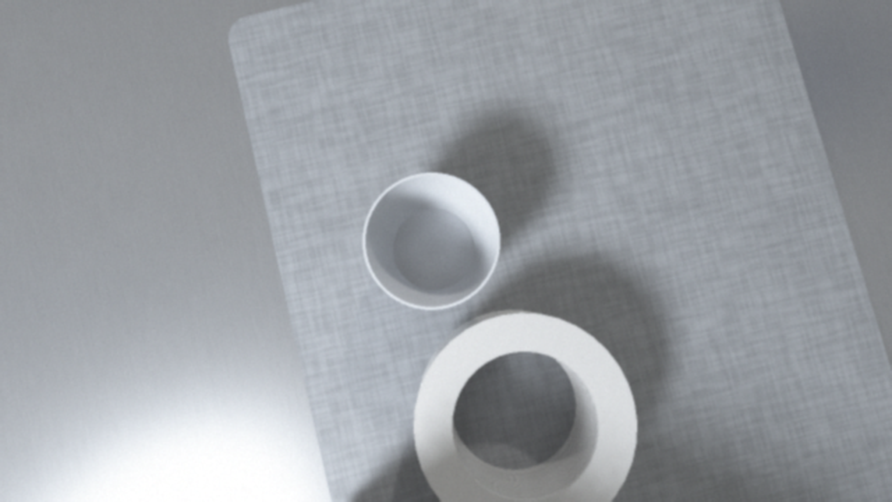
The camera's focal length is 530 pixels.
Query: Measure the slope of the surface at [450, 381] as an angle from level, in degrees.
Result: 0
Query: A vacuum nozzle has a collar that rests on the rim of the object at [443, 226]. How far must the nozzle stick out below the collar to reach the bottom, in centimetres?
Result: 5.5
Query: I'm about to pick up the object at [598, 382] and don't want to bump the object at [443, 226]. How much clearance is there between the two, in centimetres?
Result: 1.4
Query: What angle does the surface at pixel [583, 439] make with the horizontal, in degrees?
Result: 90
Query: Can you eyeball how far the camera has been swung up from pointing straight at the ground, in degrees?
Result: 4
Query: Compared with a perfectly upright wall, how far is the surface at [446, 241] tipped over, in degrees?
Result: 90
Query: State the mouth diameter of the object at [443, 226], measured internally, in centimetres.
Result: 6.7
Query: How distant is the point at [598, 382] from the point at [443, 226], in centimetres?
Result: 12.6
